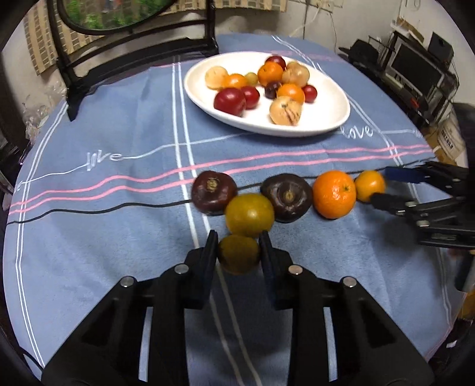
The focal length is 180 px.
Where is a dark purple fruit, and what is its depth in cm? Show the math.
Pixel: (214, 191)
Edges: (198, 210), (225, 173)
Apparent span = √((225 - 198)² + (210 - 173)²) = 46 px
True span ≈ 4.1 cm
Depth = focal length × true span / apparent span = 180 × 4.1 / 46 = 16.0 cm
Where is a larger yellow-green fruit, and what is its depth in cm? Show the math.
Pixel: (249, 214)
Edges: (225, 217), (274, 213)
Apparent span = √((274 - 225)² + (217 - 213)²) = 49 px
True span ≈ 3.7 cm
Depth = focal length × true span / apparent span = 180 × 3.7 / 49 = 13.6 cm
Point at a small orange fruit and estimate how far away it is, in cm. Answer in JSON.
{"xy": [369, 186], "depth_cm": 15.8}
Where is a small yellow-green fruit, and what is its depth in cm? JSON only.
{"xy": [239, 254], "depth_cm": 10.1}
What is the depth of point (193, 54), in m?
0.334
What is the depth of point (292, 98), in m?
0.203
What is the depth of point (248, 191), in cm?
17.5
